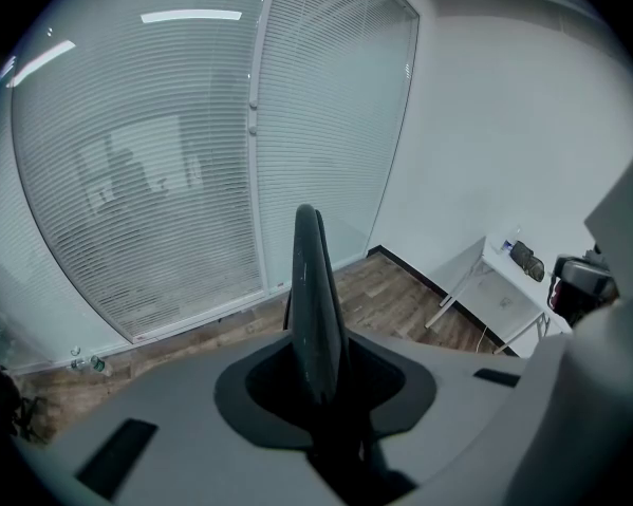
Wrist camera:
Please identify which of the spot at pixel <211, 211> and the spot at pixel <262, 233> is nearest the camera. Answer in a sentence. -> The spot at pixel <211, 211> is the nearer one.
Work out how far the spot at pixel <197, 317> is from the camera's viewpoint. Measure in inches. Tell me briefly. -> Around 35.8 in.
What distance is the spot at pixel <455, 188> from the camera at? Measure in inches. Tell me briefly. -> 37.7 in.
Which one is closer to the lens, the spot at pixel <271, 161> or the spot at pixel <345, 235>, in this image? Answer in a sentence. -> I'd say the spot at pixel <271, 161>.
